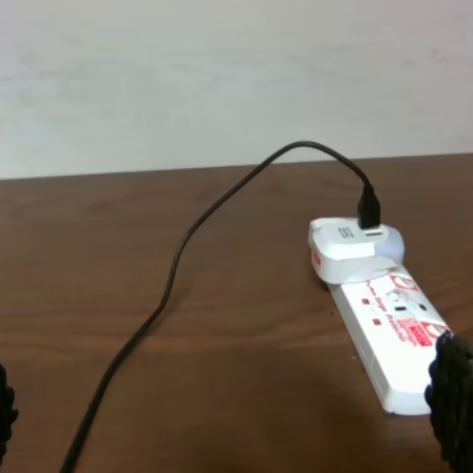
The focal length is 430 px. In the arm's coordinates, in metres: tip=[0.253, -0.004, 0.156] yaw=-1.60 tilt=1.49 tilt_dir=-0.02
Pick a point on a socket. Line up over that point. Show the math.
Socket: pixel (392, 327)
Spot straight below the gripper: below the picture
Gap right in the picture ≈ 0.119 m
Gap up in the picture ≈ 0.162 m
Picture right, in the arm's axes = (cos(yaw), sin(yaw)) = (cos(-1.60), sin(-1.60)) = (-0.029, -1.000)
Picture up, in the arm's axes = (-sin(yaw), cos(yaw)) = (1.000, -0.029)
Move = gap right * picture right + gap up * picture up = 0.119 * (-0.029, -1.000) + 0.162 * (1.000, -0.029) = (0.159, -0.124) m
Target = tip + move = (0.253, -0.004) + (0.159, -0.124) = (0.412, -0.128) m
Length of the move = sqrt(0.159^2 + (-0.124)^2) = 0.202 m
Lined up already (within 0.02 m)? 0.202 >= 0.02, so no
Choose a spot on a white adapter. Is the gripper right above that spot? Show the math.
White adapter: pixel (352, 243)
Spot straight below the gripper: below the picture
Gap right in the picture ≈ 0.104 m
Gap up in the picture ≈ 0.219 m
Picture right, in the arm's axes = (cos(yaw), sin(yaw)) = (cos(-1.60), sin(-1.60)) = (-0.029, -1.000)
Picture up, in the arm's axes = (-sin(yaw), cos(yaw)) = (1.000, -0.029)
Move = gap right * picture right + gap up * picture up = 0.104 * (-0.029, -1.000) + 0.219 * (1.000, -0.029) = (0.216, -0.110) m
Target = tip + move = (0.253, -0.004) + (0.216, -0.110) = (0.469, -0.114) m
Length of the move = sqrt(0.216^2 + (-0.110)^2) = 0.242 m
Lined up (within 0.02 m)? 0.242 >= 0.02, so no
